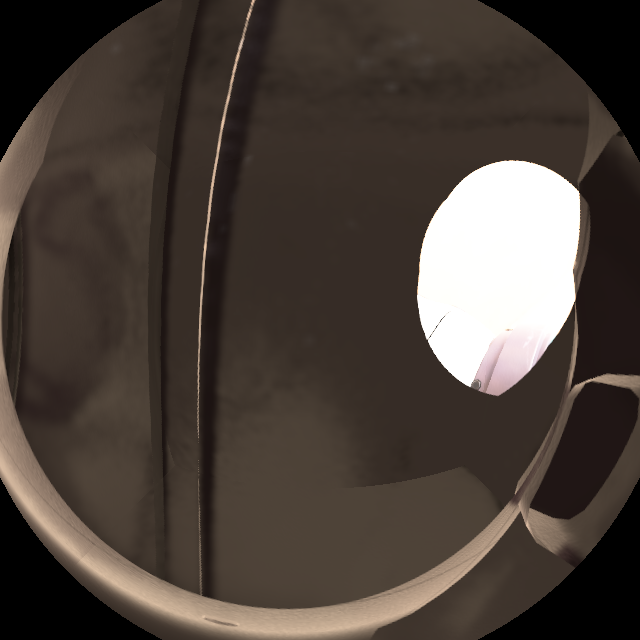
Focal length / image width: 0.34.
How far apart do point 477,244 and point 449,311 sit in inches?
58.77

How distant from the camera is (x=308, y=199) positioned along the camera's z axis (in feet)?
0.067

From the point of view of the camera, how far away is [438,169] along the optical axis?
13 mm

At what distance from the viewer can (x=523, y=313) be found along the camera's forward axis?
135.2 centimetres

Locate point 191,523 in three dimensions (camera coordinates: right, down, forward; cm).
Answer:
(-2.8, 4.4, 2.5)

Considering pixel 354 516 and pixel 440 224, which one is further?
pixel 440 224

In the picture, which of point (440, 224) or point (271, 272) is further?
point (440, 224)

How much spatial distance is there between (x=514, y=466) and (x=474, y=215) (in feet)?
4.873

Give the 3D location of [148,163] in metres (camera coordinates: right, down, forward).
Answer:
(-0.029, -0.027, 0.021)

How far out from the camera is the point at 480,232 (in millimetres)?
1027

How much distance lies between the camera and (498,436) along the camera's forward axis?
0.041 ft

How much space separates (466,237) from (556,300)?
117.1 centimetres

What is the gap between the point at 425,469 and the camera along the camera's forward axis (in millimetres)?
16

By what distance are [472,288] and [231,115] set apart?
1.737m

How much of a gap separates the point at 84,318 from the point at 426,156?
7.5 centimetres

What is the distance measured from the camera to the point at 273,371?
0.093 ft

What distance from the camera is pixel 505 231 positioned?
3.177 ft

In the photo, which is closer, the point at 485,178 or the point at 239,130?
the point at 239,130

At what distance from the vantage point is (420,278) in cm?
133.2

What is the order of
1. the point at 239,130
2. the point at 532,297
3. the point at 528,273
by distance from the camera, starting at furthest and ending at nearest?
1. the point at 532,297
2. the point at 528,273
3. the point at 239,130

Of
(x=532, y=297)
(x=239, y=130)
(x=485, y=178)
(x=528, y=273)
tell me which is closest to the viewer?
(x=239, y=130)

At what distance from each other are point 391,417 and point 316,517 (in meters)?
0.023

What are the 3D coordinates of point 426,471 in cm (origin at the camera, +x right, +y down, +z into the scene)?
(1.1, 1.5, 1.6)
